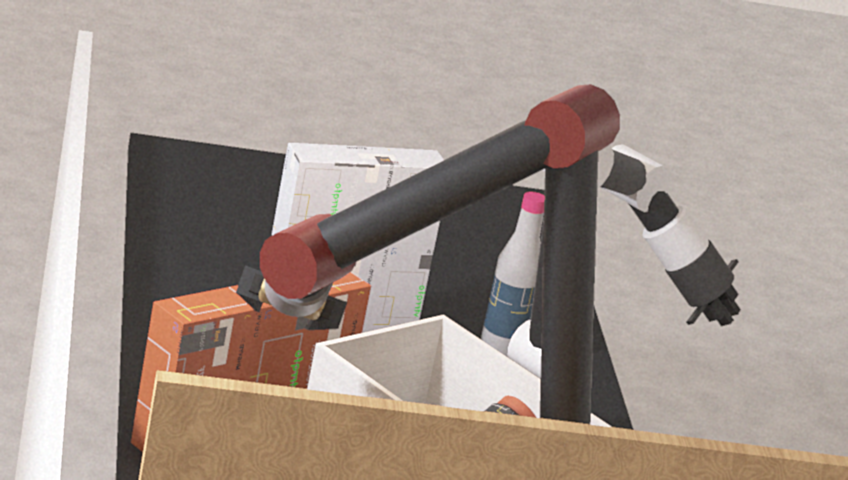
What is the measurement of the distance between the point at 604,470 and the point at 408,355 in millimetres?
688

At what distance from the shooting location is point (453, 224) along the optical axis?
12.847 ft

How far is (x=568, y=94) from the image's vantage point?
2667 millimetres

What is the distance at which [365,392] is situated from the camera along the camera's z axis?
3.048m

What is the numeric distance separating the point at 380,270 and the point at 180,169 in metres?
0.613

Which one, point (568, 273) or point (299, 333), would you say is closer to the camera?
point (568, 273)

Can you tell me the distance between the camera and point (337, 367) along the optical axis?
307.8 cm

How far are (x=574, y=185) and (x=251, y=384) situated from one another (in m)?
0.404

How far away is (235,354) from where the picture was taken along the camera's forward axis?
10.262 ft

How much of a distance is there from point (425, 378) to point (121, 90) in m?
3.242

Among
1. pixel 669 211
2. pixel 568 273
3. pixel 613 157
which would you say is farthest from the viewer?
pixel 669 211

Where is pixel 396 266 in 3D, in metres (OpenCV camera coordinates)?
(-0.035, 0.033, 3.400)

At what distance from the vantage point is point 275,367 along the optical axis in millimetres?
3183

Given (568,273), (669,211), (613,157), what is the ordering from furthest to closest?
(669,211) → (613,157) → (568,273)

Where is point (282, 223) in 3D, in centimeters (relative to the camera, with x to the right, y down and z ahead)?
(-17.6, -2.1, 335.0)

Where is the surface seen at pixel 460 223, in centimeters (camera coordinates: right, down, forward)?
(5.3, -2.4, 392.4)

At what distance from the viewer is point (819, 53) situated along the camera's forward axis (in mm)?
7580

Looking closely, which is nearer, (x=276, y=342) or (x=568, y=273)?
(x=568, y=273)

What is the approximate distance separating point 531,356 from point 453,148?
3192mm

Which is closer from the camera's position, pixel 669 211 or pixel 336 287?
pixel 336 287

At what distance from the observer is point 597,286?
5858mm

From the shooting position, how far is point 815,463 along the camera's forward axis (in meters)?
2.570

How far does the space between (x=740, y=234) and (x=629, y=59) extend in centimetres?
108.7
